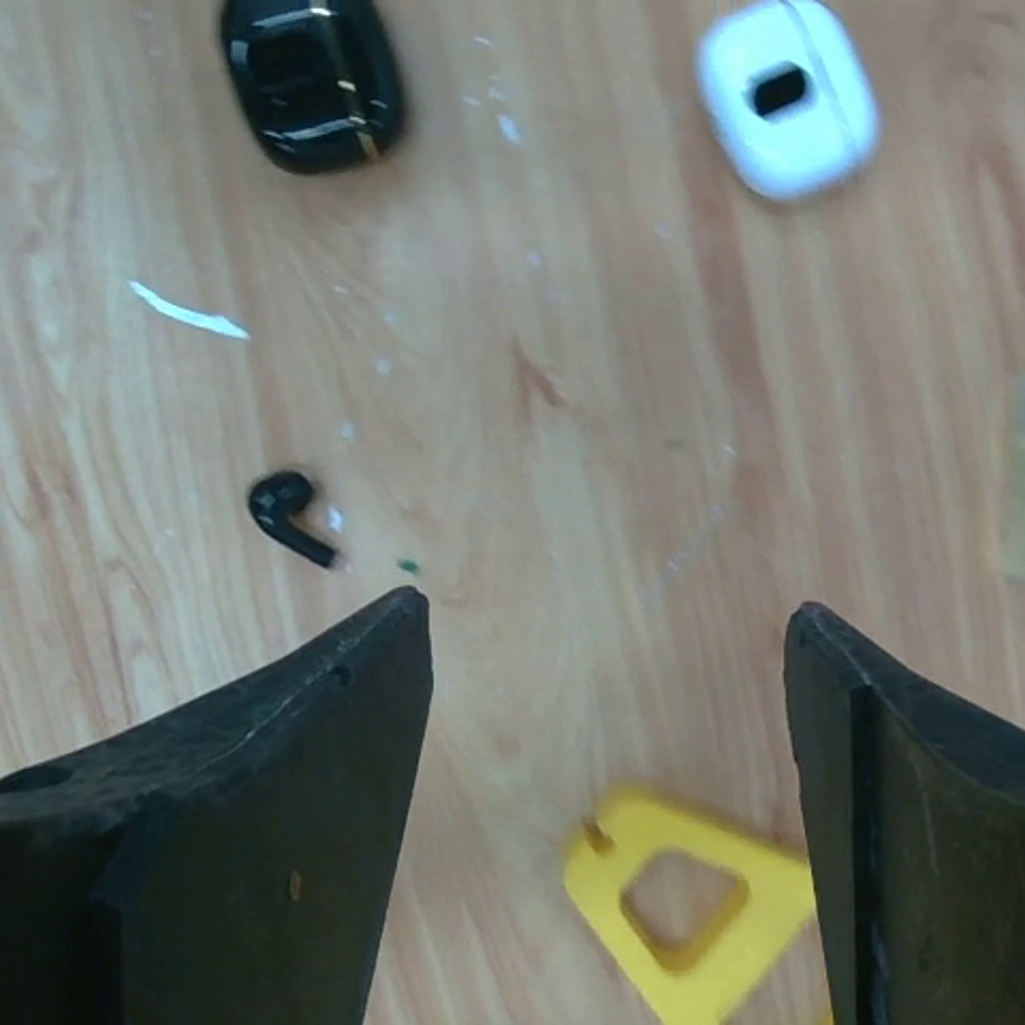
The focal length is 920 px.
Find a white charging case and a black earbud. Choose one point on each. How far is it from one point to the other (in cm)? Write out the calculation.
White charging case: at (780, 73), depth: about 25.7 cm
Black earbud: at (282, 492), depth: about 25.9 cm
Offset across the image: about 18.4 cm
Depth offset = 25.9 - 25.7 = 0.2 cm
Straight-line distance = sqrt(offset across the image^2 + depth offset^2) = sqrt(18.4^2 + 0.2^2) = 18.4 cm
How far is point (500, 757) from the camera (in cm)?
28.1
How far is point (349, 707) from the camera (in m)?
0.106
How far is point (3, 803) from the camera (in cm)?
6.9
